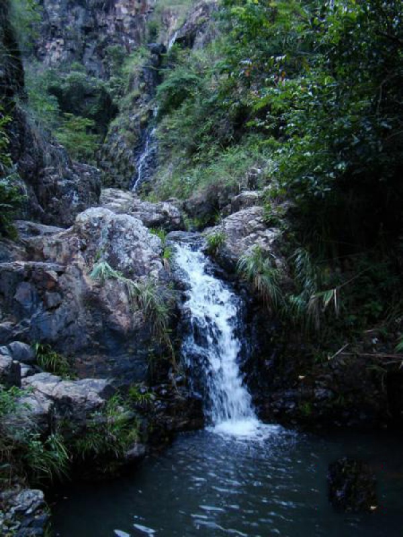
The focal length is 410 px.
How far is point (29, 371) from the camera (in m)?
4.902
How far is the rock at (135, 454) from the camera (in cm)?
471.1
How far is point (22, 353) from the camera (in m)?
5.082
